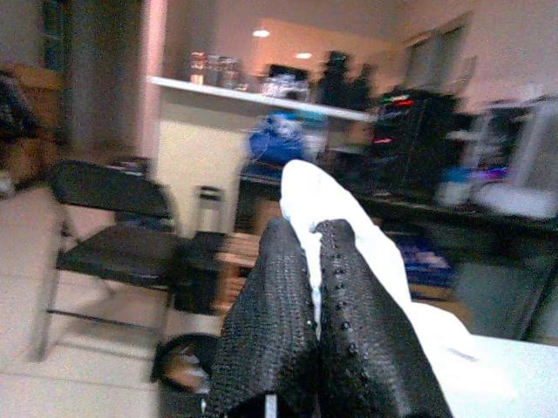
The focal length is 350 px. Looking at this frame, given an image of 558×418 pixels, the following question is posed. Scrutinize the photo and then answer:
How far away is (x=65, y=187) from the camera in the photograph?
101.4 centimetres

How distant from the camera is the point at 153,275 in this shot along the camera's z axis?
3.393 ft

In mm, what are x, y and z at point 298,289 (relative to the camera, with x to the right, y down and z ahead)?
(4, 16, 67)

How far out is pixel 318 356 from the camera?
0.197 feet

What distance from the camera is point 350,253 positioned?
7.0 cm

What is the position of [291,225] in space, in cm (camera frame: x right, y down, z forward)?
(0.3, 0.5, 8.9)

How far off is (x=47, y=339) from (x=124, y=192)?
0.602 m

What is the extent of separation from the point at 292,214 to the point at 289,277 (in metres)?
0.031

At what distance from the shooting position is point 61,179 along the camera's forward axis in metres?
1.003

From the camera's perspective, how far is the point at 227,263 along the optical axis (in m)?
1.064

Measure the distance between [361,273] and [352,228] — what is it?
19mm

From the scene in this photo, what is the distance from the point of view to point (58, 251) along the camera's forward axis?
1075 millimetres

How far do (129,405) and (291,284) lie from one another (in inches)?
45.62

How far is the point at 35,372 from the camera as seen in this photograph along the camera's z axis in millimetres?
1041

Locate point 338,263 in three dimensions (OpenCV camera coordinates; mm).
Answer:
(12, 11, 69)

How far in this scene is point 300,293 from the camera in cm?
6.6
